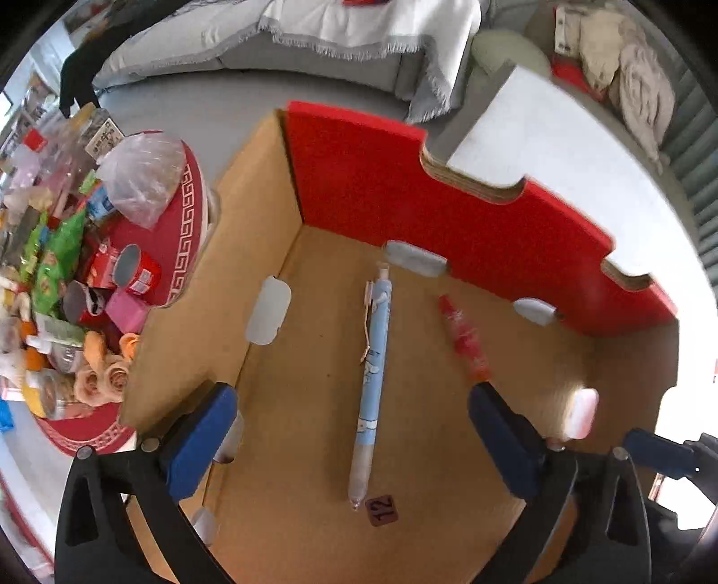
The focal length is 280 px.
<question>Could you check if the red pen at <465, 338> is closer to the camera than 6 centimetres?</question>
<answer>no</answer>
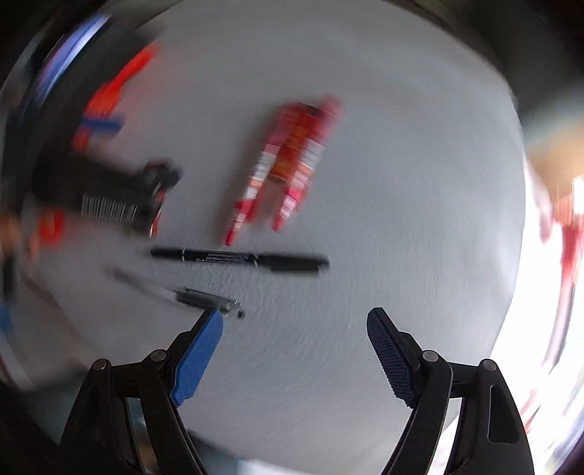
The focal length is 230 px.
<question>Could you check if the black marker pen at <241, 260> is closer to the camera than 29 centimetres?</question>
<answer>yes</answer>
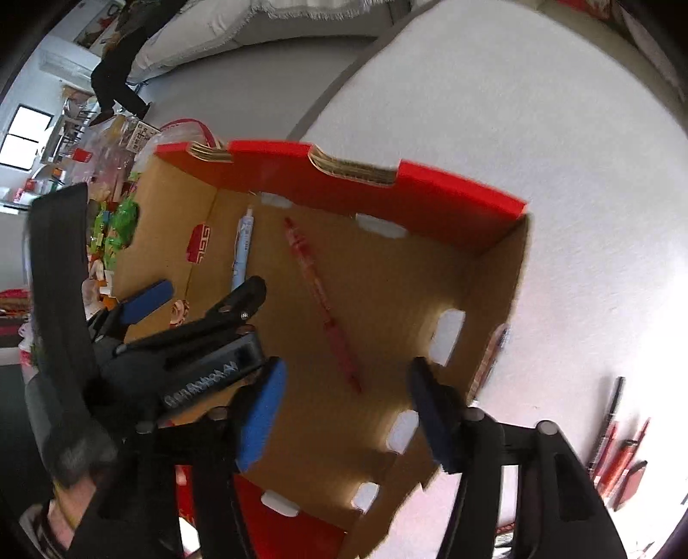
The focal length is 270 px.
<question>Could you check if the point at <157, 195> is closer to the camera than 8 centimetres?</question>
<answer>no</answer>
